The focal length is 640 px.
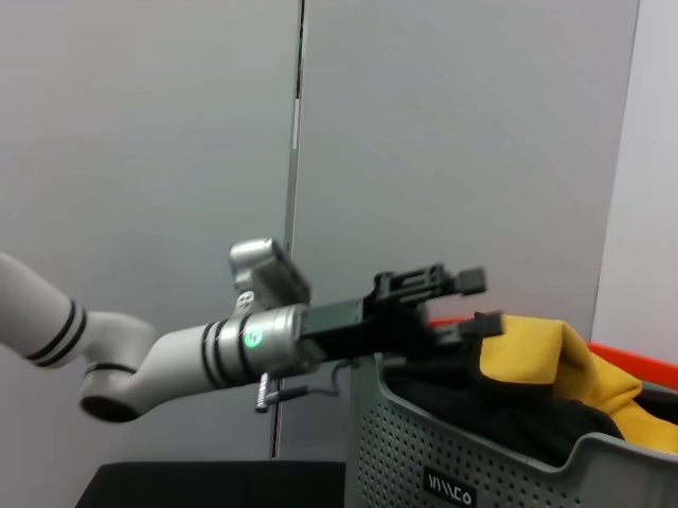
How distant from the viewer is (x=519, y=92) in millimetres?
786

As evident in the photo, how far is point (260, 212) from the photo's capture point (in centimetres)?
72.7

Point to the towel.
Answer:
(540, 355)

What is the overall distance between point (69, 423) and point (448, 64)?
596 millimetres

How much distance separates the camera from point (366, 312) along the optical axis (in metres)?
0.444

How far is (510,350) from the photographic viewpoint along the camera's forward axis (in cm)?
53.1

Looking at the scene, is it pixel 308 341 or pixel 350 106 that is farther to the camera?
pixel 350 106

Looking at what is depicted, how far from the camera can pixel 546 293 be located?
843mm

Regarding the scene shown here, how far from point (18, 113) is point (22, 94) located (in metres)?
0.020

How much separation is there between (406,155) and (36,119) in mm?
401

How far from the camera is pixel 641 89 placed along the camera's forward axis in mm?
800

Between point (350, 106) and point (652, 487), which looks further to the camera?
point (350, 106)

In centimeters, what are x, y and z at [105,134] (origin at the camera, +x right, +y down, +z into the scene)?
(-25.3, -12.7, 68.0)

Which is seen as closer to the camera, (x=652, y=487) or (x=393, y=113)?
(x=652, y=487)

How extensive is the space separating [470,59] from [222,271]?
0.381 meters

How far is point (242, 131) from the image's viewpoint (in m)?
0.709

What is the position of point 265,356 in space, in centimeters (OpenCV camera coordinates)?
(-5.7, 7.1, 45.0)

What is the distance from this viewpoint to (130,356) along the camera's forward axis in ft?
1.597
